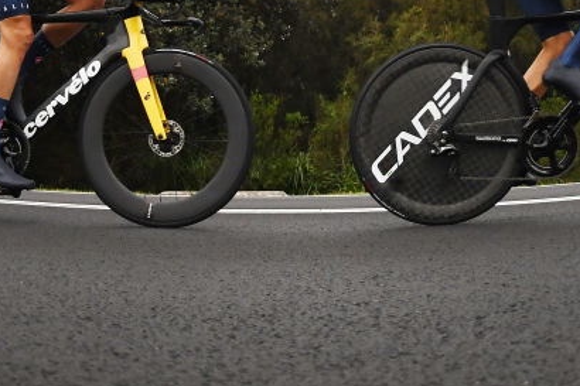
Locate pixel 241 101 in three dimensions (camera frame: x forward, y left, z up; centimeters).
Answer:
(431, 23, 42)

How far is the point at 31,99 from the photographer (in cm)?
2006

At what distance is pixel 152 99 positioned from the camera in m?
4.32

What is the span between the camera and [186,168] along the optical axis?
14.5ft

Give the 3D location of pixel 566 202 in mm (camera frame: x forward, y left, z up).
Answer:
(5591, -1563, -42)

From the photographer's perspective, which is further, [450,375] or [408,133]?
[408,133]

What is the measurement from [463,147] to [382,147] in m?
0.38

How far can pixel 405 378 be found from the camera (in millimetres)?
1943

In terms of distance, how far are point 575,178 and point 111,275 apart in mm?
16020

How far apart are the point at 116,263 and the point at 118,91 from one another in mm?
1367

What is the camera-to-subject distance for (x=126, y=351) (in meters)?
2.11

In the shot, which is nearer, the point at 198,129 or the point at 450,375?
the point at 450,375

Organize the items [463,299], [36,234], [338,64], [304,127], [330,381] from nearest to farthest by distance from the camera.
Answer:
[330,381] < [463,299] < [36,234] < [304,127] < [338,64]

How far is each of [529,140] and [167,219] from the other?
68.9 inches

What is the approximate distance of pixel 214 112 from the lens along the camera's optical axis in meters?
4.41

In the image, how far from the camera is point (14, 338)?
85.6 inches

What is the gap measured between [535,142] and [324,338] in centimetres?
263

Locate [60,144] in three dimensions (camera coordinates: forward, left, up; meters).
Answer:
(18.67, 4.64, 0.96)

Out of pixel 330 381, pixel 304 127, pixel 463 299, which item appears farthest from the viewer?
pixel 304 127

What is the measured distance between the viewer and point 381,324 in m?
2.42

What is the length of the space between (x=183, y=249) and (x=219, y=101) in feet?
2.96

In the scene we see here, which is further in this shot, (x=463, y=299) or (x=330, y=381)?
(x=463, y=299)

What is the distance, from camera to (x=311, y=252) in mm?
3678
